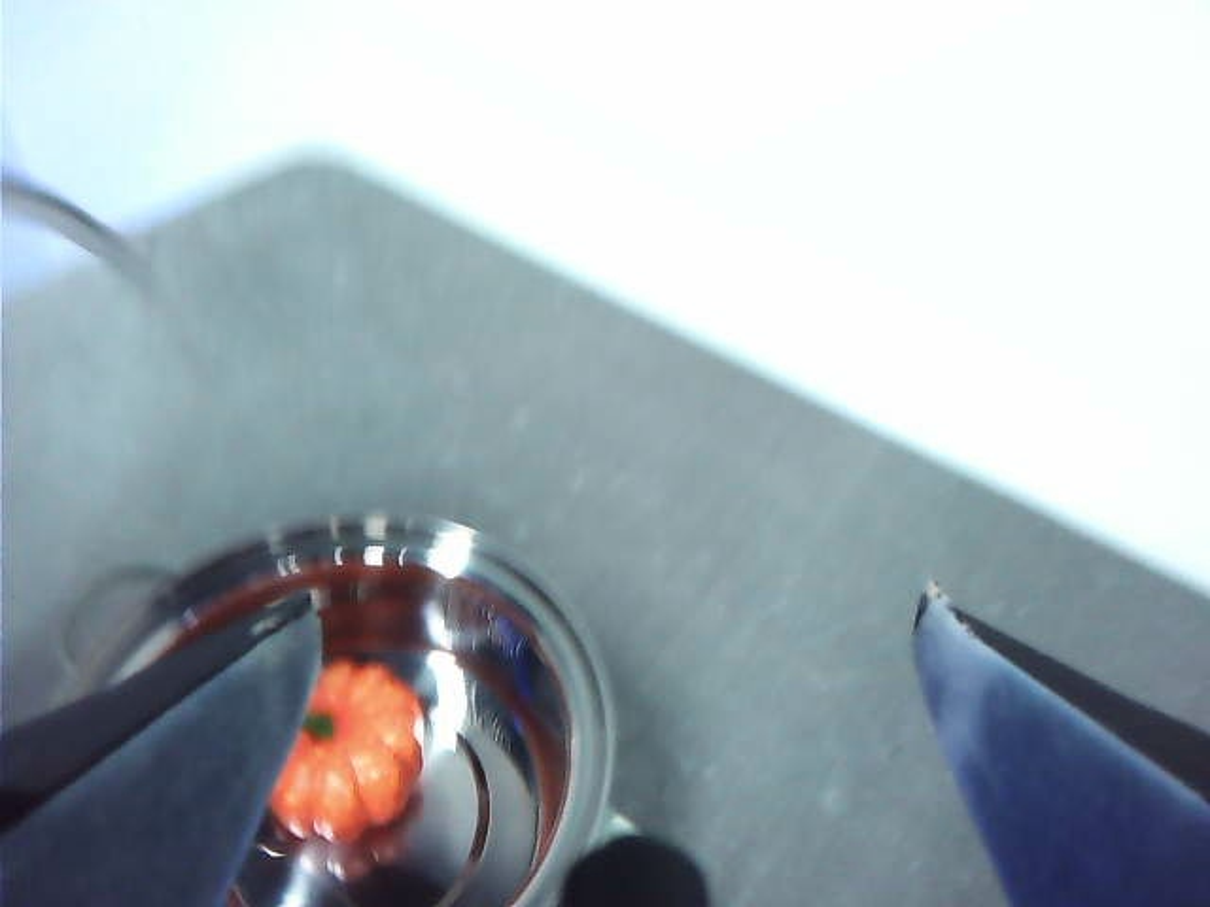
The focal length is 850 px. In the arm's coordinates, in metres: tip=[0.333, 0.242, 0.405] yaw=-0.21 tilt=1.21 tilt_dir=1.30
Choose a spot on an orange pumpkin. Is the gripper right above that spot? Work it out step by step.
Orange pumpkin: pixel (346, 747)
Where the gripper would land: below the image
Offset right in the image ≈ -0.075 m
Offset up in the image ≈ 0.117 m
Image right, in the arm's axes = (cos(yaw), sin(yaw)) = (cos(-0.21), sin(-0.21)) = (0.978, -0.208)
Image up, in the arm's axes = (-sin(yaw), cos(yaw)) = (0.208, 0.978)
Move = offset right × image right + offset up × image up = -0.075 × (0.978, -0.208) + 0.117 × (0.208, 0.978) = (-0.049, 0.130) m
Goal = tip + move = (0.333, 0.242) + (-0.049, 0.130) = (0.284, 0.372) m
Distance to move = √((-0.049)² + 0.130²) = 0.139 m
Lined up (within 0.02 m)? 0.139 ≥ 0.02, so no
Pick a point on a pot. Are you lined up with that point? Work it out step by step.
Pot: pixel (566, 662)
Where the gripper would land: below the image
Offset right in the image ≈ 0.019 m
Offset up in the image ≈ 0.153 m
Image right, in the arm's axes = (cos(yaw), sin(yaw)) = (cos(-0.21), sin(-0.21)) = (0.978, -0.208)
Image up, in the arm's axes = (-sin(yaw), cos(yaw)) = (0.208, 0.978)
Move = offset right × image right + offset up × image up = 0.019 × (0.978, -0.208) + 0.153 × (0.208, 0.978) = (0.050, 0.146) m
Goal = tip + move = (0.333, 0.242) + (0.050, 0.146) = (0.383, 0.388) m
Distance to move = √(0.050² + 0.146²) = 0.154 m
Lined up (within 0.02 m)? 0.154 ≥ 0.02, so no
